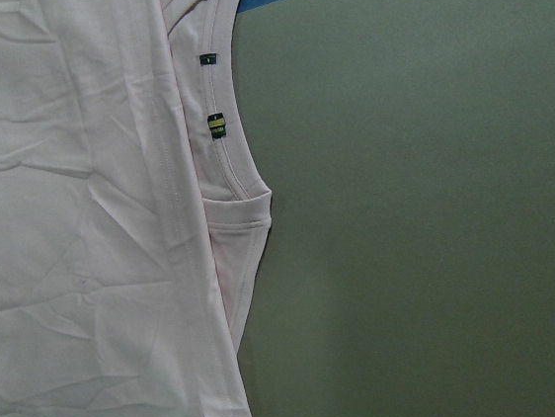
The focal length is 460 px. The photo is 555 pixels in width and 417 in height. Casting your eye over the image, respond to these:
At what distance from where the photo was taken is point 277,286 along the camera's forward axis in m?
0.317

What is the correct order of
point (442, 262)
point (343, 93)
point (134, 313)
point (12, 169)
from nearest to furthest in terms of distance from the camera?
point (442, 262)
point (343, 93)
point (134, 313)
point (12, 169)

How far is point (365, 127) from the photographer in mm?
306

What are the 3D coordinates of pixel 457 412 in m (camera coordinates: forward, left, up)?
(0.282, -0.112, -0.126)

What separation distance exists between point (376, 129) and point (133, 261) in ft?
0.662

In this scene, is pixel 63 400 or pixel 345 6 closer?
pixel 345 6

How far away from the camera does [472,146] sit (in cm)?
28.7

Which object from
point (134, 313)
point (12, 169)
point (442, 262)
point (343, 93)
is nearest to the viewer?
point (442, 262)

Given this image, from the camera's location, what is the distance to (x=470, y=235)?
0.285 meters

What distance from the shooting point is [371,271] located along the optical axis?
0.300 m

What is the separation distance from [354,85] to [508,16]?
10.3 centimetres

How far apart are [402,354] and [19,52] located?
382 millimetres

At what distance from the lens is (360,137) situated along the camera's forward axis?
0.306 m

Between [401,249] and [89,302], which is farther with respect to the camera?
[89,302]

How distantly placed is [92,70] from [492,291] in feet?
1.089

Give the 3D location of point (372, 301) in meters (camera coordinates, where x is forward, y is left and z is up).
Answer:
(0.299, -0.062, -0.061)

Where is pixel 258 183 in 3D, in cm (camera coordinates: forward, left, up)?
(32.3, 1.4, 1.8)

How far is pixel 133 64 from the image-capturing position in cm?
35.2

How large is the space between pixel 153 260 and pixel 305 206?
122mm

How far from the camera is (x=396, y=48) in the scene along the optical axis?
0.303 metres

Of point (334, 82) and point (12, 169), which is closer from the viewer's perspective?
point (334, 82)

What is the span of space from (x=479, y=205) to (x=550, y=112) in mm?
70

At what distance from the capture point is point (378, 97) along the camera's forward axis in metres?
0.304
